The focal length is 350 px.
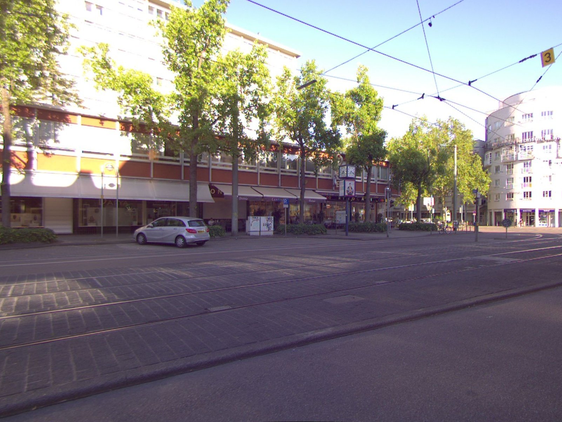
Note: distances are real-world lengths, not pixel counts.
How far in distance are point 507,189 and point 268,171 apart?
5743cm

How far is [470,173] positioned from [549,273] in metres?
69.0

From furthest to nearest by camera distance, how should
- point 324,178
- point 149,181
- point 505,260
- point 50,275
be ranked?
point 324,178 → point 149,181 → point 505,260 → point 50,275

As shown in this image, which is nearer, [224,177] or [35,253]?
[35,253]

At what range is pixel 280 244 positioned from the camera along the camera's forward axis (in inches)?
730

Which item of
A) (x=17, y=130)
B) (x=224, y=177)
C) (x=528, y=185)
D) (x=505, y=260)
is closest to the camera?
(x=505, y=260)

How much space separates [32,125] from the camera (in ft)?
73.9

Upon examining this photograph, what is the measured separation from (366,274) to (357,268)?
2.87ft

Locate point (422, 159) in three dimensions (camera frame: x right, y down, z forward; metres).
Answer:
(16.34, -5.68, 39.03)

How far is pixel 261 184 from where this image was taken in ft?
104

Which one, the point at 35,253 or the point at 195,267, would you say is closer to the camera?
the point at 195,267

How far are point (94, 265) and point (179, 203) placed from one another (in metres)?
19.1

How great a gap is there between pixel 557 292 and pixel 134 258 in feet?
39.3

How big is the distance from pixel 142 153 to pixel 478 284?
2460cm

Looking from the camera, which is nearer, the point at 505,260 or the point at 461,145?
the point at 505,260

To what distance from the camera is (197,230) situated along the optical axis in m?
18.8

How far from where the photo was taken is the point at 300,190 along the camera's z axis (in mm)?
29063

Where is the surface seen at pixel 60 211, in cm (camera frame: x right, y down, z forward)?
(-1520, 2, 2511)

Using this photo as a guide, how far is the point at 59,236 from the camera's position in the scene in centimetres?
2167

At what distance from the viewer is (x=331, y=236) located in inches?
986

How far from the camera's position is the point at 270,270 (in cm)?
876

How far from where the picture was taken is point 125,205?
32.4m

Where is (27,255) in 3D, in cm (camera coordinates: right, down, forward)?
(-979, 167, 1415)
